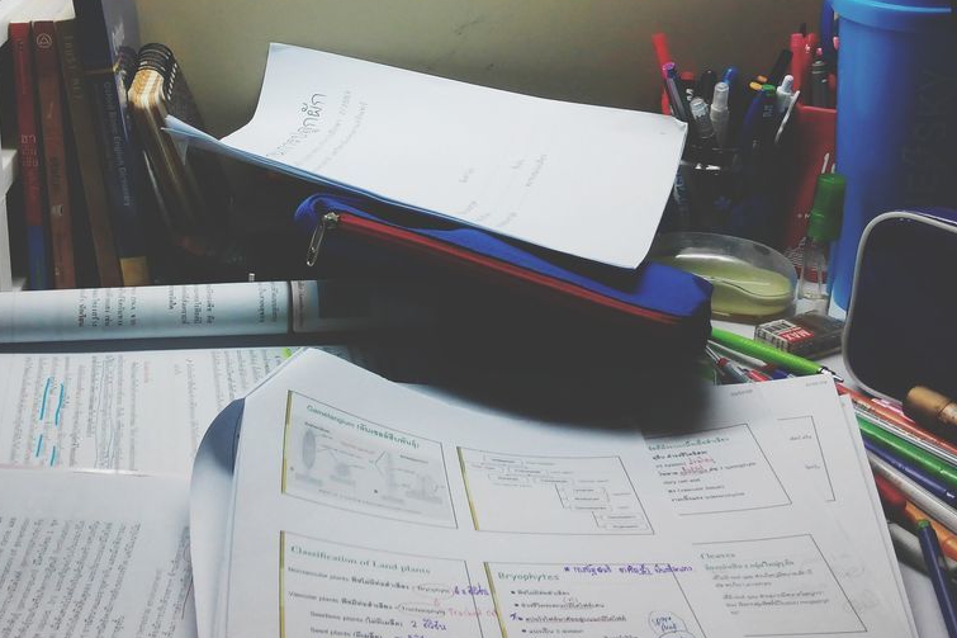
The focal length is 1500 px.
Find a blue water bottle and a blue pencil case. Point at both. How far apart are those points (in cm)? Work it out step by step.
Blue water bottle: pixel (909, 81), depth ≈ 74.2 cm
Blue pencil case: pixel (515, 287), depth ≈ 67.5 cm
Offset in the image plane ≈ 22.3 cm
Depth offset = 74.2 - 67.5 = 6.7 cm
Total distance = √(offset in the image plane² + depth offset²) = √(22.3² + 6.7²) = 23.3 cm
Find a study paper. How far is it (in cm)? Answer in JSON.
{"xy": [467, 152], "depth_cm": 79.2}
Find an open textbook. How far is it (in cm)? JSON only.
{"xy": [150, 363], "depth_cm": 69.9}
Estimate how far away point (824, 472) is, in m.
0.619
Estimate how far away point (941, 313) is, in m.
0.661
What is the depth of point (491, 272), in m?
0.677
